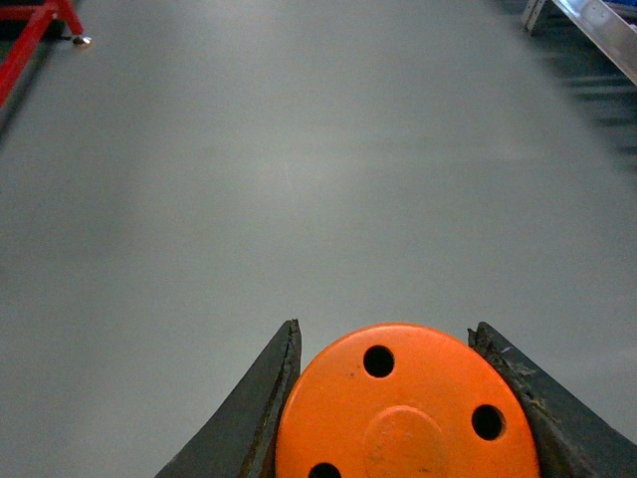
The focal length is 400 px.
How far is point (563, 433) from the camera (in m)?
0.065
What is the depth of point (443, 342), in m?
0.077
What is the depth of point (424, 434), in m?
0.069
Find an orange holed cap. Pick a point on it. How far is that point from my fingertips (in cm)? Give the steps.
Where the fingertips would meet: pixel (359, 337), depth ≈ 10.1 cm
Orange holed cap: pixel (396, 402), depth ≈ 7.2 cm
Forward = object depth − fingertip depth = 7.2 − 10.1 = -2.9 cm
Right of the fingertips ≈ 0.4 cm
Down from the fingertips ≈ 0.5 cm
Distance = √(forward² + right² + down²) = √((-2.9)² + 0.4² + 0.5²) = 3.0 cm
